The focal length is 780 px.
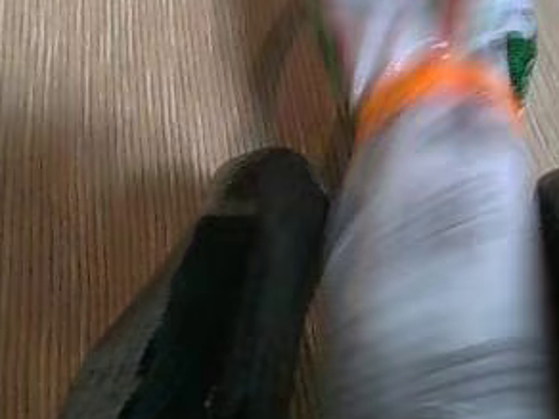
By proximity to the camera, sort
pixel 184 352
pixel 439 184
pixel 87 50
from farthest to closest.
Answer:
pixel 87 50 > pixel 439 184 > pixel 184 352

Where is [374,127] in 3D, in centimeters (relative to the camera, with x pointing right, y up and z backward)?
(1.3, 1.1, -10.4)

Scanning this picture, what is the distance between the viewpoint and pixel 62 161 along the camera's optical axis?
0.152 meters

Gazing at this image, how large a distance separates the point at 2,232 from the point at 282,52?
0.215 feet

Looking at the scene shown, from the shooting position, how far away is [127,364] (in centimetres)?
6.7

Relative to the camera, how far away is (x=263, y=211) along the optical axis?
0.276ft

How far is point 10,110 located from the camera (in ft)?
0.519

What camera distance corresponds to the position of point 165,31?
0.561ft

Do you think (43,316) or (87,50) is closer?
(43,316)

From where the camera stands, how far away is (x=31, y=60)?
0.543 feet

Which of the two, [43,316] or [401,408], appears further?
[43,316]

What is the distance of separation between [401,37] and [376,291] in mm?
43

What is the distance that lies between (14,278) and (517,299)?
0.092 meters

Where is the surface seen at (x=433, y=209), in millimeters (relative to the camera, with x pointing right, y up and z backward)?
(17, 0, -87)

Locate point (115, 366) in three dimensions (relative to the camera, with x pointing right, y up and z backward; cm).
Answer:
(-1.3, -1.3, -6.9)

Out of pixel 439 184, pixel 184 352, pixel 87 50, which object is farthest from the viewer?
pixel 87 50

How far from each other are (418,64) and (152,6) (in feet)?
0.286

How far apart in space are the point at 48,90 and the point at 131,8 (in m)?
0.028

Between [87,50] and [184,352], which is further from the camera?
[87,50]

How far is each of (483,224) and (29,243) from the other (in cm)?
8.9

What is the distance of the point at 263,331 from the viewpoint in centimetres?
7.0

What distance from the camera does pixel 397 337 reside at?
7.9 centimetres

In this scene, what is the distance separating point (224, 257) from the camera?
0.076 metres
